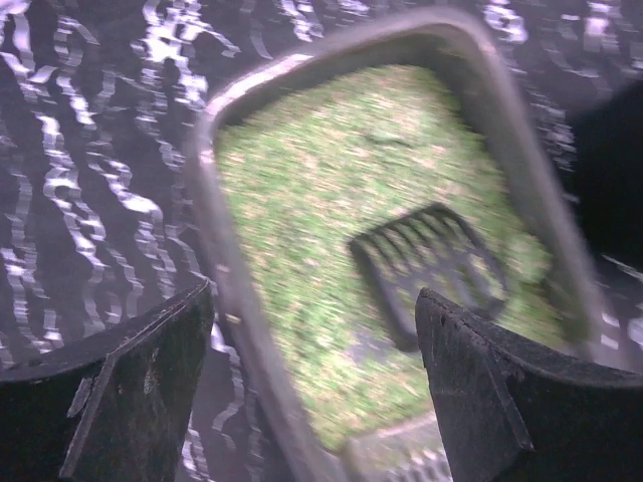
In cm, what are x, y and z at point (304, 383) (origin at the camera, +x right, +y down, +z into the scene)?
(-0.8, 11.8, 33.4)

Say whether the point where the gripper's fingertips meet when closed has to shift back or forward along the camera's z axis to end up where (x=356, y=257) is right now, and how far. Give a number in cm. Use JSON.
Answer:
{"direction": "forward", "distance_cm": 17.7}

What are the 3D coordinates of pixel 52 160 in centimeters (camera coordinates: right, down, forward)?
(-24.5, -7.8, 36.5)

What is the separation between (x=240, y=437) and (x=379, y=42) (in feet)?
1.114

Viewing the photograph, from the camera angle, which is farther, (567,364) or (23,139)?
(23,139)

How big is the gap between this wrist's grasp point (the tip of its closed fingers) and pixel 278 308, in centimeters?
18.2

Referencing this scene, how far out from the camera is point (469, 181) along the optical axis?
0.341 m

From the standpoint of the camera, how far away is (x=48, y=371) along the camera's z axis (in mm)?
69

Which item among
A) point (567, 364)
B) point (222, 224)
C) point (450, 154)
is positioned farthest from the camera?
point (450, 154)

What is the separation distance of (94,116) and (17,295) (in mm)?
179

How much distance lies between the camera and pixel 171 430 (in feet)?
0.360

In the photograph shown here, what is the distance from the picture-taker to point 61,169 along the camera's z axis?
1.197ft

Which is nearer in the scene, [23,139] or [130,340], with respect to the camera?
[130,340]

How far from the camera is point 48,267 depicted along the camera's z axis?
35.7cm

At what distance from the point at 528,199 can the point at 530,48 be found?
0.181m

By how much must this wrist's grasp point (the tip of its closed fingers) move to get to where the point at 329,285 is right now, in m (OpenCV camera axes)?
(0.014, 0.016, 0.180)

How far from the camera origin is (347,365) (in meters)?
0.345

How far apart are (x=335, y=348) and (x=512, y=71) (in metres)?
0.310

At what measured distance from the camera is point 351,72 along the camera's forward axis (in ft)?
1.099

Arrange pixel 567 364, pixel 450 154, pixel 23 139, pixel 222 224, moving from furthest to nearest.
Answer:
pixel 23 139
pixel 450 154
pixel 222 224
pixel 567 364

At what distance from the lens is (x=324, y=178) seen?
1.118 ft

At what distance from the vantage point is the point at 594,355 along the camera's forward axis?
0.270 m

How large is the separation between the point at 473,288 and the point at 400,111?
15.8 cm

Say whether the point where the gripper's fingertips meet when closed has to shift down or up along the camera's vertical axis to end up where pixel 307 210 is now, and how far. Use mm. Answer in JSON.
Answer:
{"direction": "up", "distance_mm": 47}

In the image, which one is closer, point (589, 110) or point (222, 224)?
point (222, 224)

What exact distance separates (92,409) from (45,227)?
0.358 m

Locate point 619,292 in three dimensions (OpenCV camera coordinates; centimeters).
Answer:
(27.8, 4.5, 35.5)
